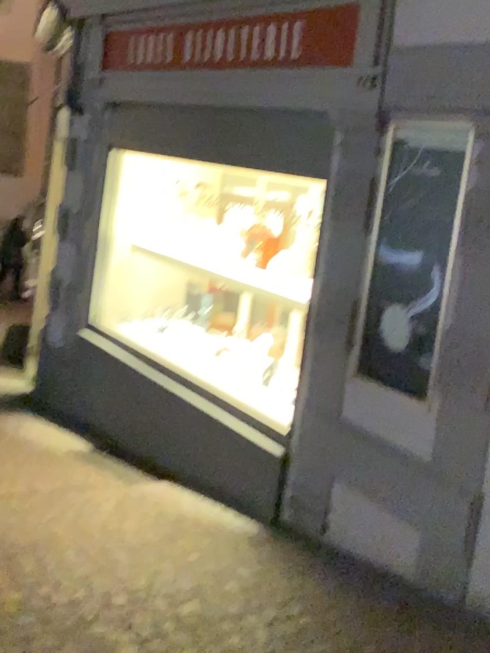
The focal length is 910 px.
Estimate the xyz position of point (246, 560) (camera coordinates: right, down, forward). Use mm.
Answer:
(9, 966, 3895)

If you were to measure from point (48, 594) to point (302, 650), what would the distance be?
99 cm

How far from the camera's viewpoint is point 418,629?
10.6ft

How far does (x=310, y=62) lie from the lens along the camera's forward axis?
424 cm

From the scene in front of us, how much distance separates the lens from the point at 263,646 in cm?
308

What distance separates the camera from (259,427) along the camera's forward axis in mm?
4910

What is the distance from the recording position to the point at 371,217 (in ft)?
12.7

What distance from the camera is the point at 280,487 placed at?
4.31 metres

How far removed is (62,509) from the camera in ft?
14.7

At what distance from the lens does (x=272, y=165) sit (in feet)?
15.1

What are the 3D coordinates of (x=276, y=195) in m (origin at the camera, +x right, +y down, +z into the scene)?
(0.16, -0.65, 4.52)

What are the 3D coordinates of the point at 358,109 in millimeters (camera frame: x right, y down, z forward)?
(507, -971, 4007)

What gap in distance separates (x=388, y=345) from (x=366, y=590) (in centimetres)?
96

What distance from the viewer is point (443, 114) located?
11.4ft
